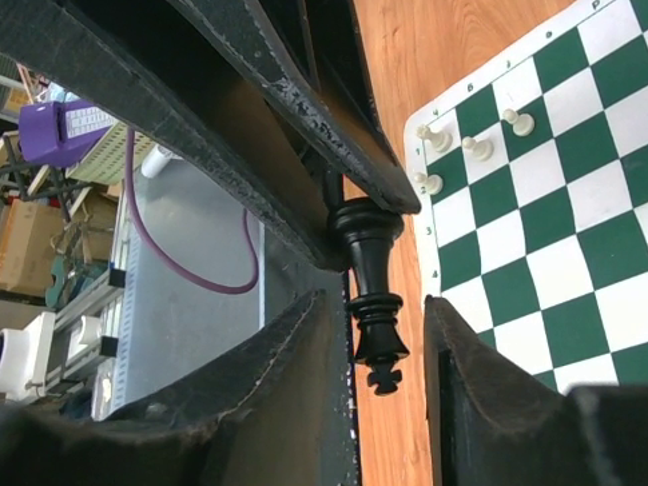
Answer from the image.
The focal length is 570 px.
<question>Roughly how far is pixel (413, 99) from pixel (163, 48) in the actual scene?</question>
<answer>It's about 390 millimetres.</answer>
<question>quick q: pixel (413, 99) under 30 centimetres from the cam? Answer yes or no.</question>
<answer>no</answer>
